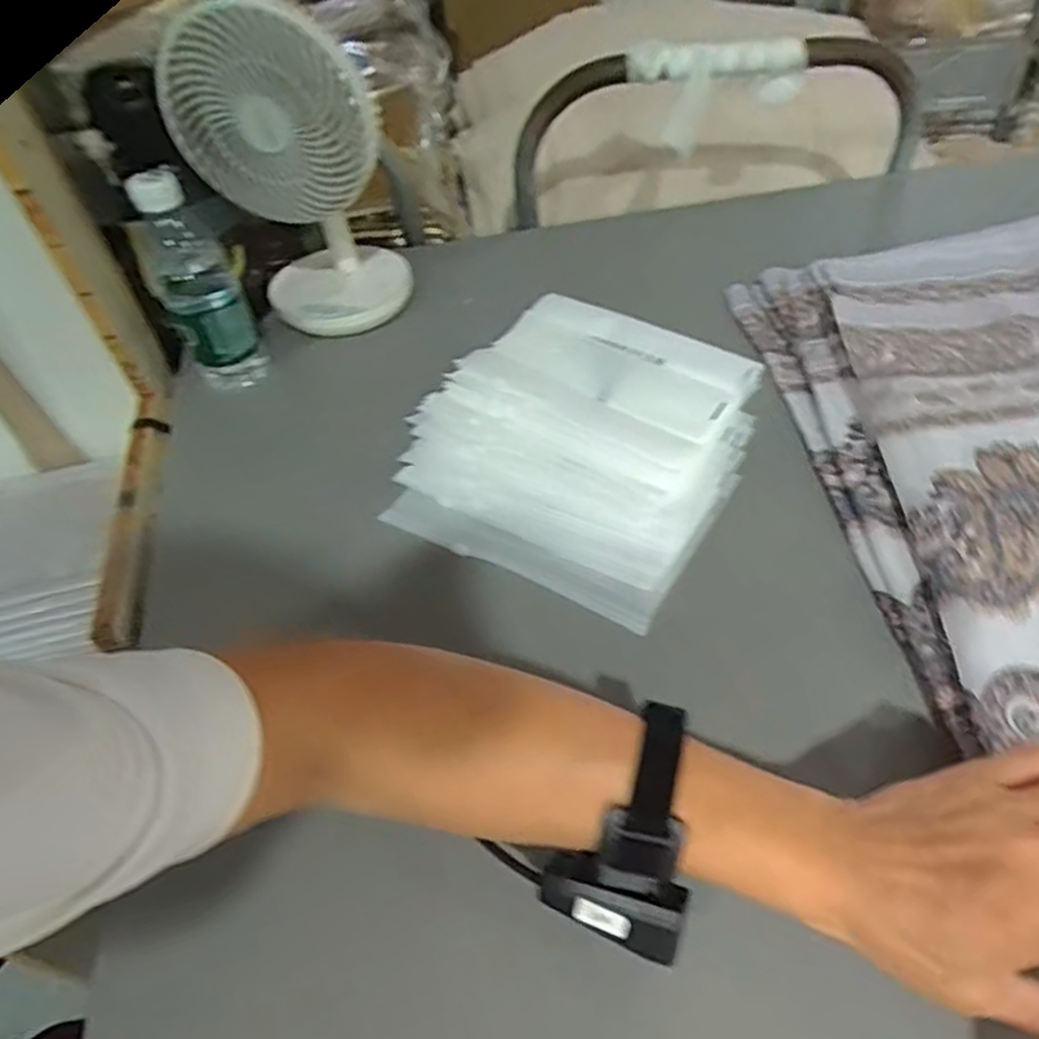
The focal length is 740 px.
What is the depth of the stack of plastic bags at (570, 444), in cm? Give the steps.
Opposite edges: (427, 393), (716, 519)
True size ≈ 25.6 cm
Size in pixels = sqrt((716 - 427)^2 + (519 - 393)^2) = 315 px
Distance = focal length * true size / size in pixels = 740 * 25.6 / 315 = 60.1 cm
